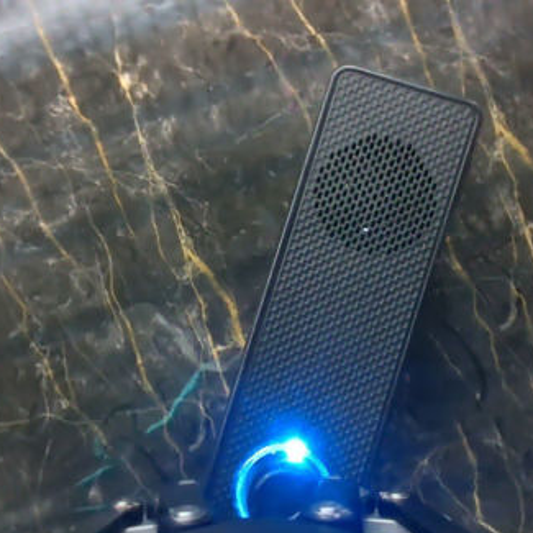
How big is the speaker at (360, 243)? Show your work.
Actual size ≈ 15.1 cm
Opposite edges: (286, 484), (410, 84)
Size in pixels = √((410 - 286)² + (484 - 84)²) = 419 px
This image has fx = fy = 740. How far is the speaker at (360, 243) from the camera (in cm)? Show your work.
Depth = focal length × actual size / size in pixels = 740 × 15.1 / 419 = 26.7 cm
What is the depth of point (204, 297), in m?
0.325
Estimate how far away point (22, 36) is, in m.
0.328
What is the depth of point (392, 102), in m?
0.273
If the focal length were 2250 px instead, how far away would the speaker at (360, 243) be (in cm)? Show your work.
Depth = focal length × actual size / size in pixels = 2250 × 15.1 / 419 = 81.1 cm
